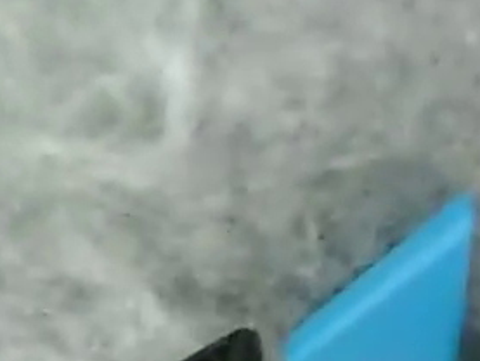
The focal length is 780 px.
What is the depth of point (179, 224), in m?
0.113
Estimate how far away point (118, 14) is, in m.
0.100
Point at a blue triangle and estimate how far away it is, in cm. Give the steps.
Pixel: (394, 339)
Edge pixels: (304, 320), (462, 343)
Span in pixels = √((462 - 304)² + (343 - 320)²) = 160 px
Actual span ≈ 2.3 cm
Depth = focal length · actual span / span in pixels = 780 · 2.3 / 160 = 11.2 cm
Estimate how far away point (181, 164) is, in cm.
10.9
